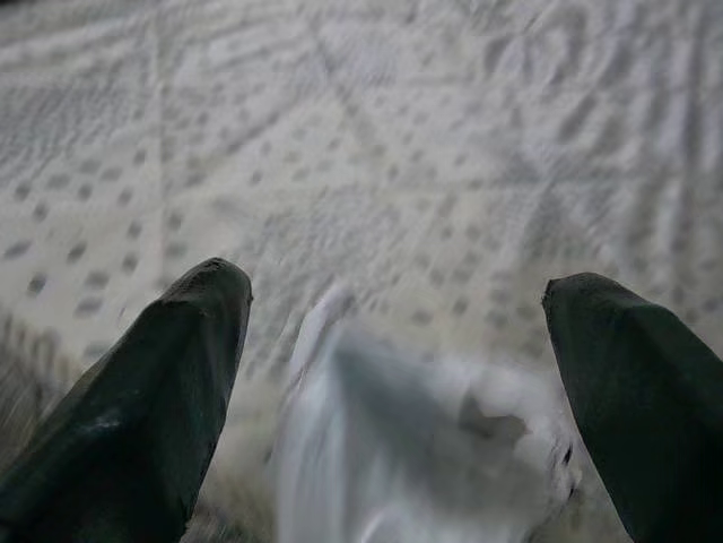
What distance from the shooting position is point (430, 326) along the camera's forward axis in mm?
179

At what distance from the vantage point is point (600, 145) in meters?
0.284

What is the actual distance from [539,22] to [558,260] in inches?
11.52

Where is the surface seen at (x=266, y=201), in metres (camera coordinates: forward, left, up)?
(0.209, 0.043, 0.029)

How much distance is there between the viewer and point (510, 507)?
13.9 centimetres

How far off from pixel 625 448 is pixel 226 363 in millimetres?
70

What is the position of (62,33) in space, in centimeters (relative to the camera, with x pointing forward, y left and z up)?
(27.7, 17.9, 14.0)

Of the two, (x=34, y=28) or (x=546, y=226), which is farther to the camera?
(x=34, y=28)

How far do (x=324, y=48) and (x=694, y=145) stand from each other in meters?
0.253

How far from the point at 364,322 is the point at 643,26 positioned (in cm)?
44.7

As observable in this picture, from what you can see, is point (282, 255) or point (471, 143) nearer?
point (282, 255)

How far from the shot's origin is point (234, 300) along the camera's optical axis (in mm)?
92

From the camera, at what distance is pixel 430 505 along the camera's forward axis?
0.448 feet

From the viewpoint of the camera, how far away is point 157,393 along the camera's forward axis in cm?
6.0

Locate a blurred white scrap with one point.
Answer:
(418, 442)

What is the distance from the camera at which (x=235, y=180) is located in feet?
0.706

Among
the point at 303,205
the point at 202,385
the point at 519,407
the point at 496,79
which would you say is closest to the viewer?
the point at 202,385

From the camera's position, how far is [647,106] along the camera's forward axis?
32.8 cm
